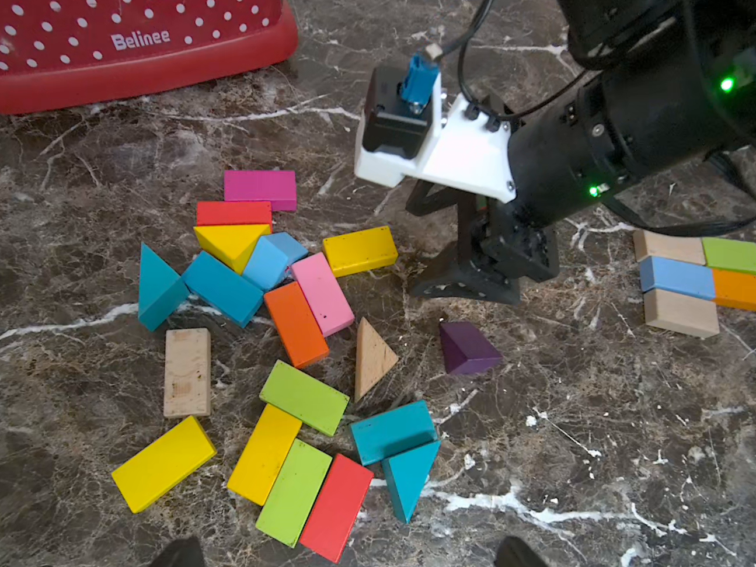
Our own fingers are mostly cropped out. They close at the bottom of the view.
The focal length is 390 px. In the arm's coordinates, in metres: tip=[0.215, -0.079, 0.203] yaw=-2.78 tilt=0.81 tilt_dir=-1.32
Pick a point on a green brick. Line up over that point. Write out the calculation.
Green brick: pixel (292, 493)
Where the gripper would land: (312, 511)
Offset right in the picture ≈ -0.014 m
Offset up in the picture ≈ 0.011 m
Picture right, in the arm's axes = (cos(yaw), sin(yaw)) = (cos(-2.78), sin(-2.78)) = (-0.935, -0.354)
Picture up, in the arm's axes = (-sin(yaw), cos(yaw)) = (0.354, -0.935)
Move = offset right * picture right + offset up * picture up = -0.014 * (-0.935, -0.354) + 0.011 * (0.354, -0.935) = (0.017, -0.005) m
Goal = tip + move = (0.215, -0.079) + (0.017, -0.005) = (0.232, -0.084) m
Distance to move = sqrt(0.017^2 + (-0.005)^2) = 0.018 m
Lined up before the move (within 0.02 m)? 0.018 < 0.02, so yes
